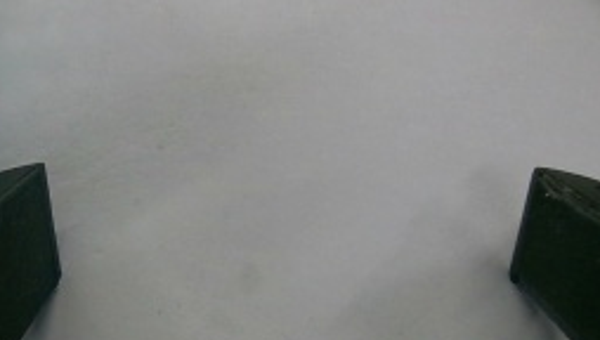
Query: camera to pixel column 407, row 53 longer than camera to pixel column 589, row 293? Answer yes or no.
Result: Yes
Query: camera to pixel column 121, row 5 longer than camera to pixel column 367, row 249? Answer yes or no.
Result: Yes
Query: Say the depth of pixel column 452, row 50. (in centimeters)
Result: 13.5 cm
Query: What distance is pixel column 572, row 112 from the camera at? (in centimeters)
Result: 12.9 cm
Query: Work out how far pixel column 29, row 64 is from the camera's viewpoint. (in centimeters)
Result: 12.0 cm
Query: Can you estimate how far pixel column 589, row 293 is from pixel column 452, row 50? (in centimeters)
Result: 7.6 cm
